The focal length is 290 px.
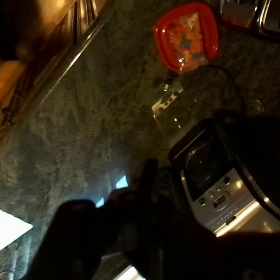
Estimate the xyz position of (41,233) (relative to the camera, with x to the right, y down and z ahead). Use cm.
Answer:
(-34.3, 33.2, 107.0)

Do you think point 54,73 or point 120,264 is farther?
point 120,264

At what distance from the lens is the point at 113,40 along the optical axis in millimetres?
722

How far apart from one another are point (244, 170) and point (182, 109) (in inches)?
11.06

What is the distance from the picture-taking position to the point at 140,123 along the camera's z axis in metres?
0.866

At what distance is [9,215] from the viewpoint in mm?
1002

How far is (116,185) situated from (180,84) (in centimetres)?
41.2

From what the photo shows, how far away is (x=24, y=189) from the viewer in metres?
0.942

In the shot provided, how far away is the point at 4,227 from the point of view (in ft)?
3.404

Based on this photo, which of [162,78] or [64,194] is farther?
[64,194]

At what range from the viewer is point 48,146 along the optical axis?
86.4 cm

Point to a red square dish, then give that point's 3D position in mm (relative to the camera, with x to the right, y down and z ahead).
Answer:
(162, 43), at (57, -245, 724)

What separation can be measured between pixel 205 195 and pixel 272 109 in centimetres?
41.7

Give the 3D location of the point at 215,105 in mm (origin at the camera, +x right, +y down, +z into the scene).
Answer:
(236, -109, 869)

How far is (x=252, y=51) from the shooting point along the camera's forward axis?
787mm

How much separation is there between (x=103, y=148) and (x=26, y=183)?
0.259 meters

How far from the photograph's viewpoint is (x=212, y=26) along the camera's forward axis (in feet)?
2.334

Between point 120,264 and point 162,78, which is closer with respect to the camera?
point 162,78
